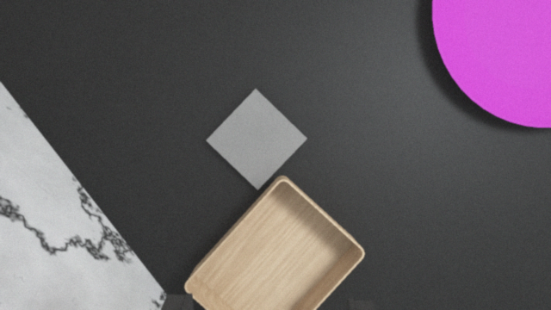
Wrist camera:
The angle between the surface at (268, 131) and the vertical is 90°.
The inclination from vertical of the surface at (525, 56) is 90°.
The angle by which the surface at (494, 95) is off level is 21°.
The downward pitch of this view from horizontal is 88°.
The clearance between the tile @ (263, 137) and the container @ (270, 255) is 6 mm.
